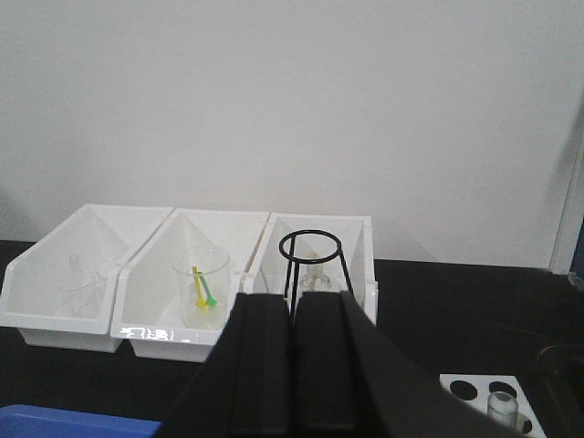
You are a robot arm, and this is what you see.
[request] Please tell me the depth of the rack at (475, 391) as seen from the camera. Answer in centimeters. No need to be exact. Number only.
[reply] 41
[request] Range to pixel (531, 356) (centimeters)? No need to be exact. Number only.
[reply] 57
[request] Tell me whether pixel (100, 390) is closer to the camera than pixel (73, 62). True or false?
[reply] true
[request] How far does pixel (513, 318) lie from the point of view of this shot (centimeters)? No need to be exact. Number only.
[reply] 64
[request] Tell me the distance from the viewpoint to pixel (117, 245). Answer in centimeters. No need to be exact. Number only.
[reply] 76
